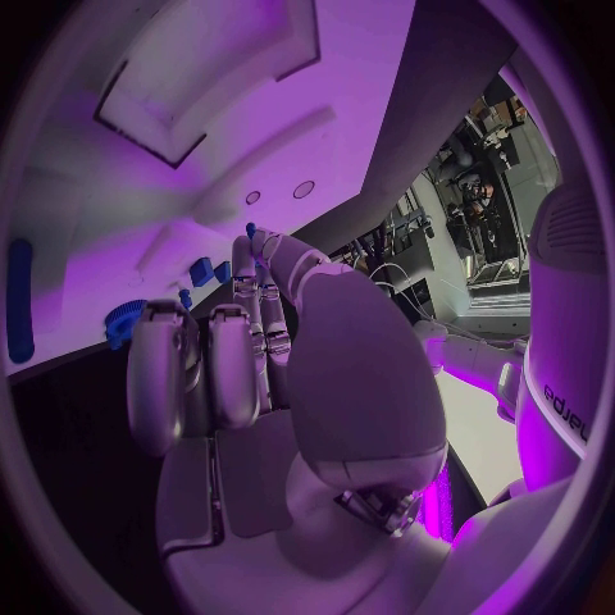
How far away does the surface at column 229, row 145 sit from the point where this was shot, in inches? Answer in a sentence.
The surface at column 229, row 145 appears at a camera distance of 2.9 in.

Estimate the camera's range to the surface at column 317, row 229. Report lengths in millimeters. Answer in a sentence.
In this image, the depth of the surface at column 317, row 229 is roughly 301 mm.

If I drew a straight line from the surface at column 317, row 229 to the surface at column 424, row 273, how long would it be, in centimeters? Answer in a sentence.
The 3D distance between the surface at column 317, row 229 and the surface at column 424, row 273 comes to 139.1 cm.

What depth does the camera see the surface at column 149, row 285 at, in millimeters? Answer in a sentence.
Measured from the camera, the surface at column 149, row 285 is 131 mm away.

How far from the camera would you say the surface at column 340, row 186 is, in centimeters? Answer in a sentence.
The surface at column 340, row 186 lies at roughly 18.4 cm from the camera.

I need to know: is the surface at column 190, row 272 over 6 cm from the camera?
Yes

